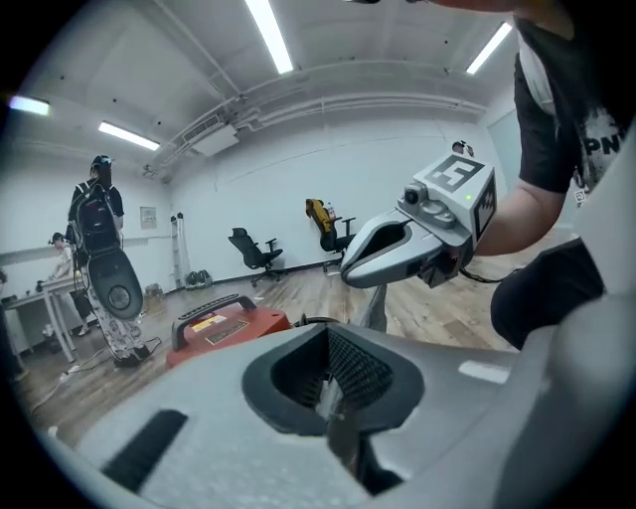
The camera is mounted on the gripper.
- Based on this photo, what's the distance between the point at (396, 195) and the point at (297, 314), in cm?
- 260.2 centimeters
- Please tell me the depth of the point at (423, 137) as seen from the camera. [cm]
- 226.6 centimeters
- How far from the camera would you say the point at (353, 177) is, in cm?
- 256.3 centimeters
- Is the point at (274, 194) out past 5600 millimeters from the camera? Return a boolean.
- false
